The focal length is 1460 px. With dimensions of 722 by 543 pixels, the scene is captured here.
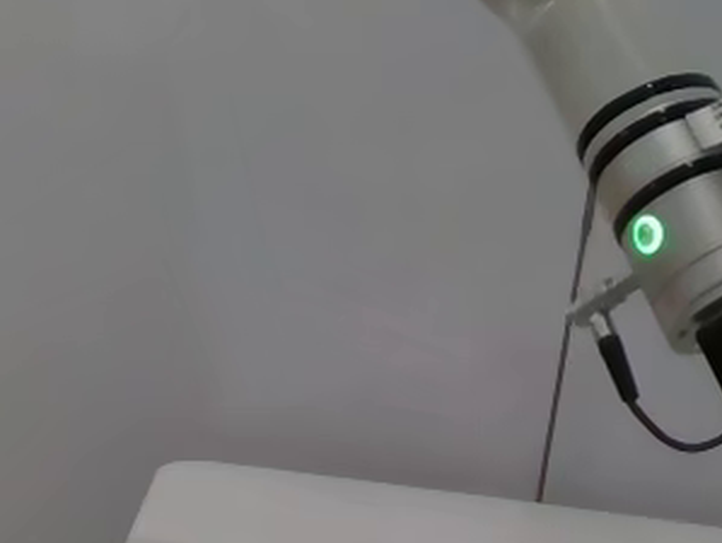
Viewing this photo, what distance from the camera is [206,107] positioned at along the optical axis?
837 millimetres

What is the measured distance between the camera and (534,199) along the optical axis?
0.845m

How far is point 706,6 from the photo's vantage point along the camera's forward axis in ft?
2.700

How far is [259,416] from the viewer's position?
87.1 cm

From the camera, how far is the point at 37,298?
2.820 ft

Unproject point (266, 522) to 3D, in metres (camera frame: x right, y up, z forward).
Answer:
(-0.047, -0.127, 0.750)

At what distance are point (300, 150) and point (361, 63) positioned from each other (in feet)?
0.200

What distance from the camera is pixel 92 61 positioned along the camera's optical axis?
83.3 centimetres

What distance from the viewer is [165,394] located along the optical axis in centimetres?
86.9

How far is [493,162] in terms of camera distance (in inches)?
33.12

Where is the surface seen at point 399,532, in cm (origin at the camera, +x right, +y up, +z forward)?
(2.0, -13.6, 76.8)

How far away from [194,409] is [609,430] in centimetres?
24.6

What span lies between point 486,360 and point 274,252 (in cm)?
14.1

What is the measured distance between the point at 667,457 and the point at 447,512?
0.491 ft

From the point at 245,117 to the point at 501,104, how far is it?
14.7 centimetres

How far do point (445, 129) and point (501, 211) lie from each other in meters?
0.058

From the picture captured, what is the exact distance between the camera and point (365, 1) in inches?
32.45

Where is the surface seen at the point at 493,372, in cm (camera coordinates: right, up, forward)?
(7.9, -6.0, 86.5)
